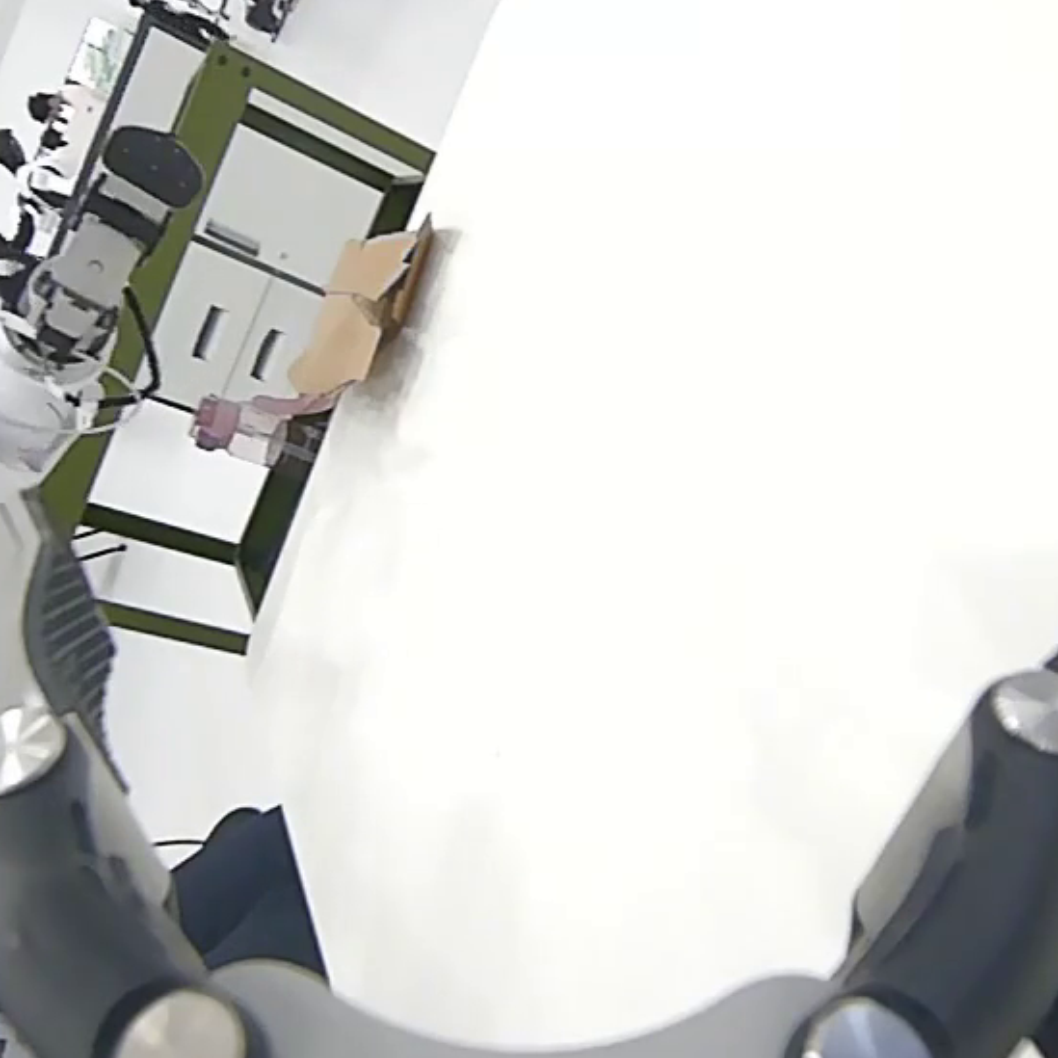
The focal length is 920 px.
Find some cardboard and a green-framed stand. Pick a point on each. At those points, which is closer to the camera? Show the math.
Cardboard: pixel (372, 284), depth ≈ 68.7 cm
Green-framed stand: pixel (236, 93), depth ≈ 96.0 cm
Comparison: 68.7 < 96.0
Closer to the camera: cardboard
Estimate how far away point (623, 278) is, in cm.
44.9
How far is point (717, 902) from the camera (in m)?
0.28
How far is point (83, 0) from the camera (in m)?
5.79
